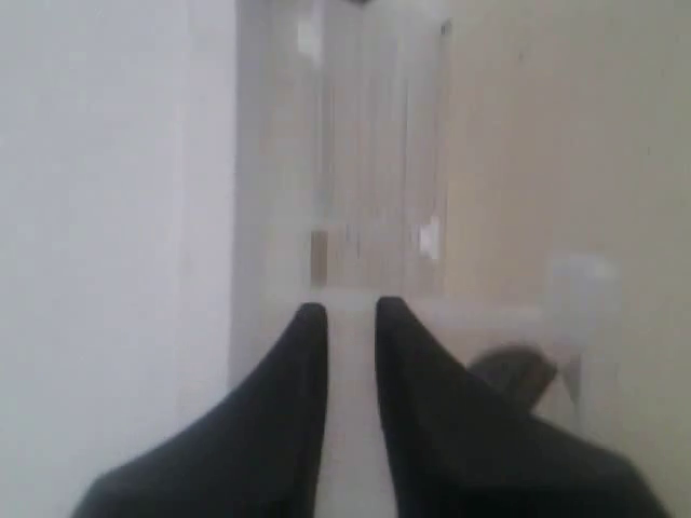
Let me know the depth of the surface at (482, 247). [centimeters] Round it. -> 37 cm.
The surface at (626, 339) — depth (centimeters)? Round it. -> 33 cm.
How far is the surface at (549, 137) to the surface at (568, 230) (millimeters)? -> 64 mm.
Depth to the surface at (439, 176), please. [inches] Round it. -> 15 in.
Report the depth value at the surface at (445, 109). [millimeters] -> 393 mm.
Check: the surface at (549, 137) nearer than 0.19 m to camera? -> Nope.
